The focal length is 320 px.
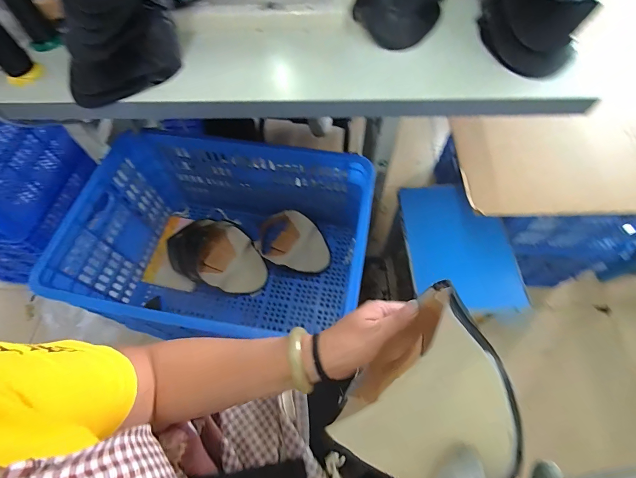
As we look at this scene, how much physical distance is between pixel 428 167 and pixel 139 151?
106.3 centimetres

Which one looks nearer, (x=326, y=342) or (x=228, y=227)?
(x=326, y=342)

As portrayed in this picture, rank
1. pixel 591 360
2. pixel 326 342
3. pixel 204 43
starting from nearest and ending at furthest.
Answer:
pixel 326 342 → pixel 204 43 → pixel 591 360

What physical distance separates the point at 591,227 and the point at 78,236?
1179 mm

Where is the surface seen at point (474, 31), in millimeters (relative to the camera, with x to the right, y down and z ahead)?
(281, -373, 576)

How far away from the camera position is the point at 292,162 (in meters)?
0.735

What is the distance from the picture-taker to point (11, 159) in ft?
2.769

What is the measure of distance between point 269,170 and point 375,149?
26.9cm

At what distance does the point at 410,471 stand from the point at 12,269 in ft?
4.330

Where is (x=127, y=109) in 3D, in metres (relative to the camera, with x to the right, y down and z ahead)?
(-0.330, -0.224, 0.555)

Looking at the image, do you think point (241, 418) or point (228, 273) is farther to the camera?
point (228, 273)

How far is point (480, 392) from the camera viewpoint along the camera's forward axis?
0.783ft

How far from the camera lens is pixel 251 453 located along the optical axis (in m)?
0.379

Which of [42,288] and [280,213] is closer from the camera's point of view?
[42,288]

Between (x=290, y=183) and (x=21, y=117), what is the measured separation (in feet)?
1.719

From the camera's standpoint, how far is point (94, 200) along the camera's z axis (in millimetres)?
696

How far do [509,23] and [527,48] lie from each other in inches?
2.09

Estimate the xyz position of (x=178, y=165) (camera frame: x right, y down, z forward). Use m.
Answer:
(-0.363, -0.190, 0.831)

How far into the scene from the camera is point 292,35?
0.609 meters

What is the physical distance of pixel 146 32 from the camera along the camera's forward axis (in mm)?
531

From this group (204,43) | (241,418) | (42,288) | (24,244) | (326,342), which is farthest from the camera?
(24,244)

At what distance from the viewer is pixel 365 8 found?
613 mm

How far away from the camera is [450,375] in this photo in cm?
25.3
